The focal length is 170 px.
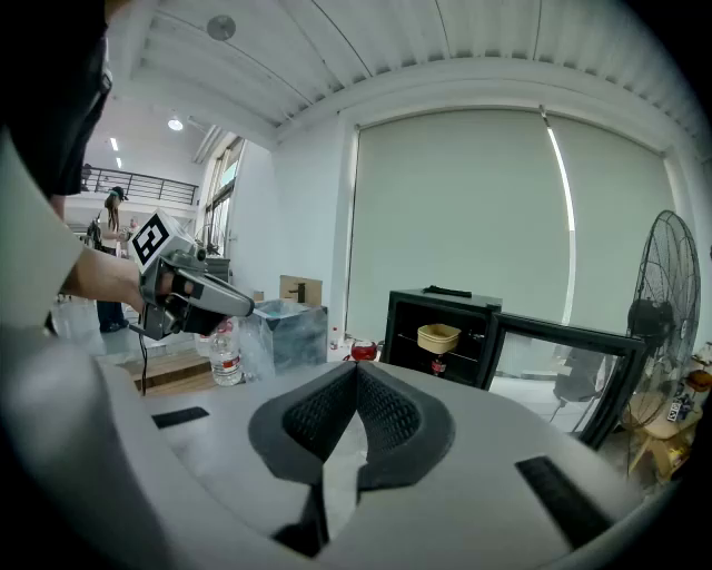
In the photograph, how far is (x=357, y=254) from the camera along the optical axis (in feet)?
5.013

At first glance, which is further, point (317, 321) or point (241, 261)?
point (241, 261)

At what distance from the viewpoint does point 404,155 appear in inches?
50.90

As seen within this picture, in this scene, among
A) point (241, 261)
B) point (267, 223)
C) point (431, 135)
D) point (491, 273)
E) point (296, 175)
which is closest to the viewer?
point (491, 273)

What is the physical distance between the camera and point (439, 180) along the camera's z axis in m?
1.159

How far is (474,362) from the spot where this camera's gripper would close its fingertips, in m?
0.552

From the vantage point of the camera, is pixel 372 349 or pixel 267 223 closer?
pixel 372 349

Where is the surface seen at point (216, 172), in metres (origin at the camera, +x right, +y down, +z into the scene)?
(-4.751, -3.650, 4.087)

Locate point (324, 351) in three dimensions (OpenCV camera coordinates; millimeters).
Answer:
(-277, 603, 1343)

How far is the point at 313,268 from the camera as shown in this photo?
1.485 m

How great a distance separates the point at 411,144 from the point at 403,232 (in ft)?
2.853

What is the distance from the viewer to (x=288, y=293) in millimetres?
1533

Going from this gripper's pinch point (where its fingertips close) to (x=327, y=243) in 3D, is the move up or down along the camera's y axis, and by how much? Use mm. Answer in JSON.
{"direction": "up", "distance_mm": 369}

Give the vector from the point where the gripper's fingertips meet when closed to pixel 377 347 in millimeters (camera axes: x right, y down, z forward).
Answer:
(171, 488, 1169)

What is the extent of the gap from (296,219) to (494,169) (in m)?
1.825

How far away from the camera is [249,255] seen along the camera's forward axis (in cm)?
209.3

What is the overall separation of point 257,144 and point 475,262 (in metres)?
3.059

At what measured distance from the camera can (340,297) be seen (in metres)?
1.507

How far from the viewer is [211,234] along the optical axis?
371.5 centimetres

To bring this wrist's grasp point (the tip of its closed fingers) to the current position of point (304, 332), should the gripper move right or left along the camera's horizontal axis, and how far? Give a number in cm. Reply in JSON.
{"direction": "left", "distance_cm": 36.8}

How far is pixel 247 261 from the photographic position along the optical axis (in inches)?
83.74

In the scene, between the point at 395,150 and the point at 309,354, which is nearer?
the point at 309,354

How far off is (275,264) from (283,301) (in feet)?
1.762

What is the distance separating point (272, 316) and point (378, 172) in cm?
151.5

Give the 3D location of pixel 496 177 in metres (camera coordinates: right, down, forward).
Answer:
(1.060, -0.778, 0.936)

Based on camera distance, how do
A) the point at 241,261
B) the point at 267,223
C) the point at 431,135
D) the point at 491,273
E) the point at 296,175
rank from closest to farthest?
the point at 491,273 → the point at 431,135 → the point at 296,175 → the point at 267,223 → the point at 241,261

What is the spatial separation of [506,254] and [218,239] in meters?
5.047
